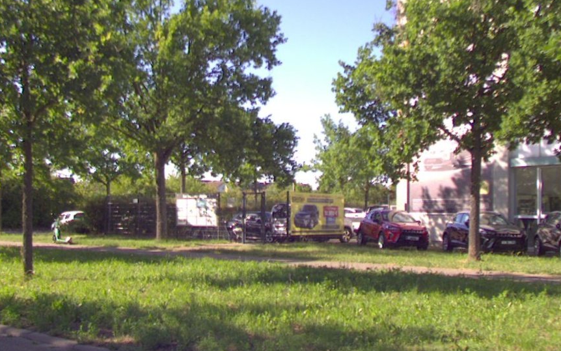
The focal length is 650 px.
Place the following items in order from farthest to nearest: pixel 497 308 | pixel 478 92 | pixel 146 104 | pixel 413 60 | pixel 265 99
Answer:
pixel 265 99
pixel 146 104
pixel 478 92
pixel 413 60
pixel 497 308

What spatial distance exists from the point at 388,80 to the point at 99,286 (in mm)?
8925

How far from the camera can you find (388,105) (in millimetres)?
18148

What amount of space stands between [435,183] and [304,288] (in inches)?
736

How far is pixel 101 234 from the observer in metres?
32.3

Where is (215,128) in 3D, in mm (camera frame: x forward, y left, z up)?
(25922, 2652, 1829)

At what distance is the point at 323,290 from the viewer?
39.0ft

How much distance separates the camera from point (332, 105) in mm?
19307

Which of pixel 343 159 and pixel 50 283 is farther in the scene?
pixel 343 159

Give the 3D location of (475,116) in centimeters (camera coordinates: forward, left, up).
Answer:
(2095, -602, 177)

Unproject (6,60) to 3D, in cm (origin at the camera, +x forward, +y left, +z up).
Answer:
(1172, 510, 207)

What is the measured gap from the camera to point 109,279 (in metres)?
14.1

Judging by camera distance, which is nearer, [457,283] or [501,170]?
[457,283]

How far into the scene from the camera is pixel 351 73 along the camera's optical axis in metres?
21.9

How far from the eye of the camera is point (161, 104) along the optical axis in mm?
23264

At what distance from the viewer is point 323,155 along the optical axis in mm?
53015

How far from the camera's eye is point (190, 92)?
2198 cm

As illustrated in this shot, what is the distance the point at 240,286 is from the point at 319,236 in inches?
617

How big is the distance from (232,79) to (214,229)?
6.24 metres

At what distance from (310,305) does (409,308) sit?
1512 millimetres

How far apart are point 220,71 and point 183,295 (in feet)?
53.1

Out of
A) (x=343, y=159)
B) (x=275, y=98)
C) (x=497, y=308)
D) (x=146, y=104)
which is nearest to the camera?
(x=497, y=308)

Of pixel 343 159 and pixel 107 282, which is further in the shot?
pixel 343 159
